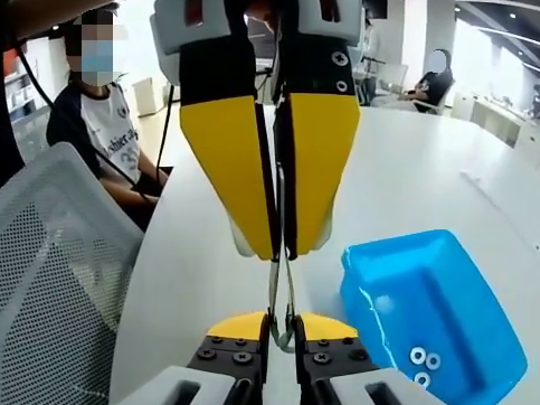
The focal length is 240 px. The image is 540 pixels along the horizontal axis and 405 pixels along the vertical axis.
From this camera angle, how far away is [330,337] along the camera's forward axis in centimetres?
7.8

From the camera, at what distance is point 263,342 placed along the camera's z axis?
7.9 cm

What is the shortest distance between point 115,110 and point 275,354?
2.846 feet

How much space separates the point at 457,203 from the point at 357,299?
286 mm

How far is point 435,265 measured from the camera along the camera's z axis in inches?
7.53

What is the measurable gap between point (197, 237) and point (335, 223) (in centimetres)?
16.5

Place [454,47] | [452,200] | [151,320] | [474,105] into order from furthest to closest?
[454,47] → [474,105] → [452,200] → [151,320]

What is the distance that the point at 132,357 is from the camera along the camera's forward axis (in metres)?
0.145

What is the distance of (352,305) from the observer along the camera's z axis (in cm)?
16.6

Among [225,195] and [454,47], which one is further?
[454,47]

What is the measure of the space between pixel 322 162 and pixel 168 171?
3.016 ft

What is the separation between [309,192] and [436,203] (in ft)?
1.107

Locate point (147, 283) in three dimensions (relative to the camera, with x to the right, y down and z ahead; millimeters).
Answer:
(-128, 83, 211)

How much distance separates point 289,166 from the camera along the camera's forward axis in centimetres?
6.5

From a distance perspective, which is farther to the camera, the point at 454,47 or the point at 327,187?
the point at 454,47

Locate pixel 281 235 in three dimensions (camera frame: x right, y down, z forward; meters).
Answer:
(0.003, 0.010, 0.072)

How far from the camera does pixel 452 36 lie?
236.3 centimetres

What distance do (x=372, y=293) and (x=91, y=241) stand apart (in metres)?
0.296

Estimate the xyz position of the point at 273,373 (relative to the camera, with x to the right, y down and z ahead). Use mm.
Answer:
(0, 128, 144)

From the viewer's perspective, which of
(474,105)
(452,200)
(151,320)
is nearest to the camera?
(151,320)

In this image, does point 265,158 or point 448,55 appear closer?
point 265,158

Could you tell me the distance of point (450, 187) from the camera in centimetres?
33.0

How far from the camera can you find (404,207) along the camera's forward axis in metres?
0.293
